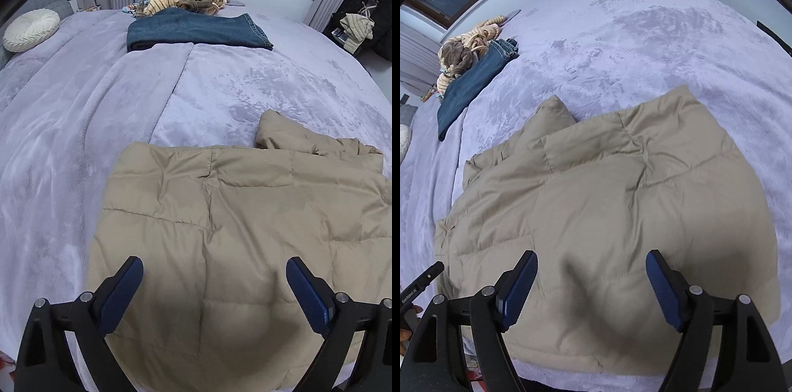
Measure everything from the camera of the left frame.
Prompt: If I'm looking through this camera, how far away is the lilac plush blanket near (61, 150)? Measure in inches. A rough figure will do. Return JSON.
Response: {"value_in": 9}

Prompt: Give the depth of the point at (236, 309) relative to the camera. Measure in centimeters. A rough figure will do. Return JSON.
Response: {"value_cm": 13}

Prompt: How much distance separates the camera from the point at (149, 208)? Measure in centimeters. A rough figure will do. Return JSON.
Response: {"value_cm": 16}

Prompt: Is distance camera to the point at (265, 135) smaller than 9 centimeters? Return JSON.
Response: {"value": false}

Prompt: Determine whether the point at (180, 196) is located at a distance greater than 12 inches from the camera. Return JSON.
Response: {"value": false}

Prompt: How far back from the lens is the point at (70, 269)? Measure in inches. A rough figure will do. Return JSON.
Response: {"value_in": 7}

